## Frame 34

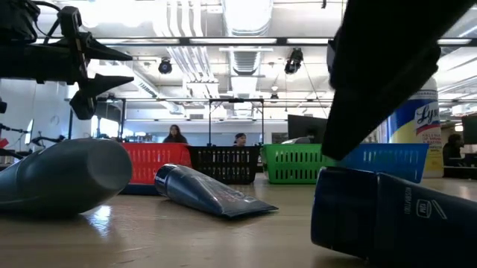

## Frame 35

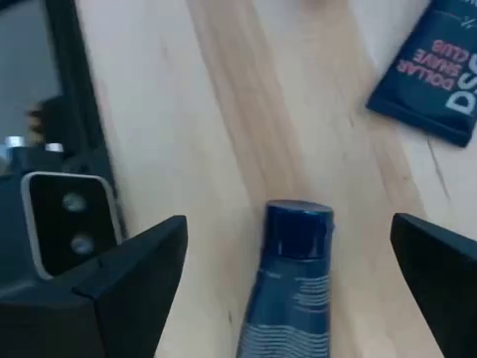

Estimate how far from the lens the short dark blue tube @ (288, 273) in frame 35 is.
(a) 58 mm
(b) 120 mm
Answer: b
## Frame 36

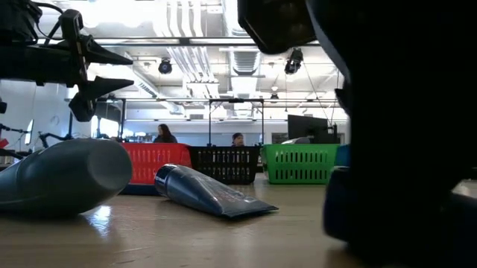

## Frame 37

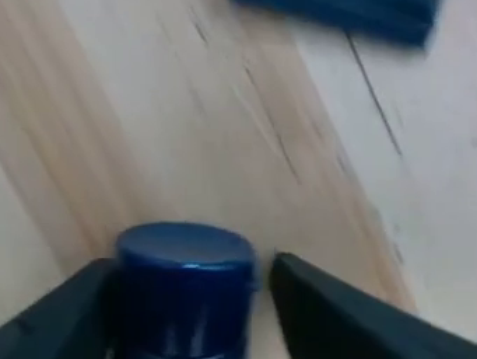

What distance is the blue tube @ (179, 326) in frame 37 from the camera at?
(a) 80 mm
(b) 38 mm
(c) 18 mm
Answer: a
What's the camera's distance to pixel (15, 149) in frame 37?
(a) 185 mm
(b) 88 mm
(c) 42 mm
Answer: b
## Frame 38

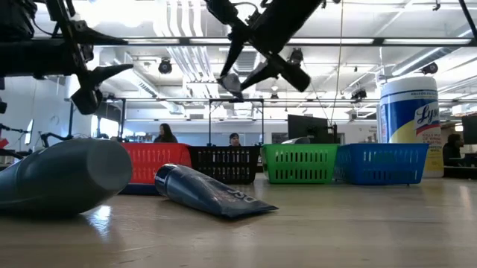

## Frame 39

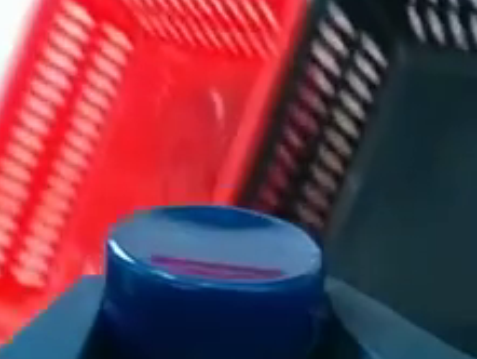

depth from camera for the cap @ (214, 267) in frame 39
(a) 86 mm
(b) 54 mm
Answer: a
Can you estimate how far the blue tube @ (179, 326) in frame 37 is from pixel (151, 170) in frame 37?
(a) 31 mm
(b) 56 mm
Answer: a
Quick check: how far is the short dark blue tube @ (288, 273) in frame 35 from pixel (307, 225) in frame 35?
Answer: 20 mm.
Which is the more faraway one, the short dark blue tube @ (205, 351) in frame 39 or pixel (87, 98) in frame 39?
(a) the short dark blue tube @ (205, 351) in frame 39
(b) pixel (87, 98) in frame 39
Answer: b
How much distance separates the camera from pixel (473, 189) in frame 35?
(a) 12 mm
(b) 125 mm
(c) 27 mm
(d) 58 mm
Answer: b
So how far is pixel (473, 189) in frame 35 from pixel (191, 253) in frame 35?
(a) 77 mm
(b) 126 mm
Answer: b
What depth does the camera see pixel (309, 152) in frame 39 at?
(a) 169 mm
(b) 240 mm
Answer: b
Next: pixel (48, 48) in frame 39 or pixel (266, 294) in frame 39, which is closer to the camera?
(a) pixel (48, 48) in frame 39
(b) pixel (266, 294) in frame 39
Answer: b
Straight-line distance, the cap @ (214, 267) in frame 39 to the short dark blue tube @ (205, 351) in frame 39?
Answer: 10 mm.
